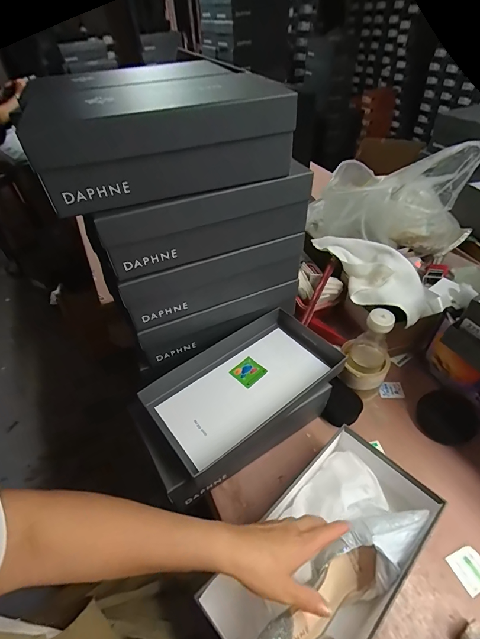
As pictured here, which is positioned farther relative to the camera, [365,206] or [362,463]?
[365,206]

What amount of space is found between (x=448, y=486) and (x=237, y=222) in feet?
1.731

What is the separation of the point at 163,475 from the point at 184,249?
315 millimetres

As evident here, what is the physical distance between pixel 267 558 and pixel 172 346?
342 mm

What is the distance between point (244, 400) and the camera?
0.534 meters

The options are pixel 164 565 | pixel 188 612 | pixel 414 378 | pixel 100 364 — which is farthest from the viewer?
pixel 100 364

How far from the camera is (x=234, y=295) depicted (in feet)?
1.854

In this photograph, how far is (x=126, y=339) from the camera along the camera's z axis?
4.699 feet

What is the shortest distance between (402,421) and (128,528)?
491mm

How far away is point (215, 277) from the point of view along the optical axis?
0.520 meters

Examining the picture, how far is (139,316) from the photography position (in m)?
0.506

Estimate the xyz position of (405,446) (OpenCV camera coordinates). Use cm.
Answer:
(28.5, 22.0, 57.2)

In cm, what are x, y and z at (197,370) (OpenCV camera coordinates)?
(-7.2, 8.8, 56.9)

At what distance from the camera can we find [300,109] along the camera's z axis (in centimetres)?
91.3

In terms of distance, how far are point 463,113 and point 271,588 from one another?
3.858ft

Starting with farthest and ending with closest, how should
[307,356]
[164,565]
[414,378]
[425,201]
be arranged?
[425,201]
[414,378]
[307,356]
[164,565]

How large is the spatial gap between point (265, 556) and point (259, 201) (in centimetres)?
42.5

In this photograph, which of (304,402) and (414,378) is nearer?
(304,402)

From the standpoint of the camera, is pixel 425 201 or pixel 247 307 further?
pixel 425 201

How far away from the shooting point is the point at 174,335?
1.840ft

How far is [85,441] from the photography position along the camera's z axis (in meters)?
1.431

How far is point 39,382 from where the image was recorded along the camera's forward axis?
157.6 centimetres

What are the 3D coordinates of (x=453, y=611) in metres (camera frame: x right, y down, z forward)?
(0.269, 0.369, 0.417)
